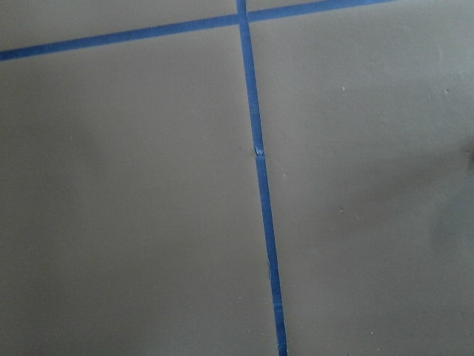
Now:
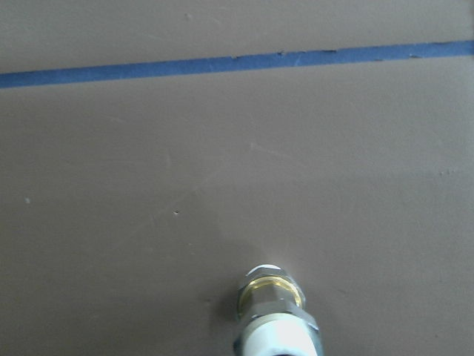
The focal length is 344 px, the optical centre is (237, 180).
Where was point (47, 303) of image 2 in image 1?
[356, 160]
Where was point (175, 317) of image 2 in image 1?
[445, 164]
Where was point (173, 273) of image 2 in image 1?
[444, 133]
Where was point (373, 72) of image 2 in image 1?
out of view
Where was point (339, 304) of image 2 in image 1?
out of view
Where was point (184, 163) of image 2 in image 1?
[452, 55]
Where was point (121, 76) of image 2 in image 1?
out of view
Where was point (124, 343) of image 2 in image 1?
[409, 184]
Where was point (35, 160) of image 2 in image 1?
[348, 60]
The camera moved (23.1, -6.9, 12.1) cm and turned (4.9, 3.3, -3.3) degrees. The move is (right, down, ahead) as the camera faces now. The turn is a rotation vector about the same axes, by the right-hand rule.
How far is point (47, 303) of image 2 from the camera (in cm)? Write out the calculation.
Match in image 1: (356, 160)
Lens distortion: small
Corrected for the turn = (356, 160) rotated by (-4.9, -3.3, 3.3) degrees = (334, 196)
Shift in x = 334 - 47 = 287 px
Pixels from centre = 334 - 237 = 97 px
Depth = (focal length * move right - pixels from centre * move ahead) / shift = (344 * 23.1 - 97 * 12.1) / 287 = (7946.4 - 1173.7) / 287 = 6772.7 / 287 = 23.6 cm
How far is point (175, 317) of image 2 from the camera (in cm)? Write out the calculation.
Match in image 1: (445, 164)
Lens distortion: small
Corrected for the turn = (445, 164) rotated by (-4.9, -3.3, 3.3) degrees = (419, 205)
Shift in x = 419 - 175 = 244 px
Pixels from centre = 419 - 237 = 182 px
Depth = (focal length * move right - pixels from centre * move ahead) / shift = (344 * 23.1 - 182 * 12.1) / 244 = (7946.4 - 2202.2) / 244 = 5744.2 / 244 = 23.5 cm
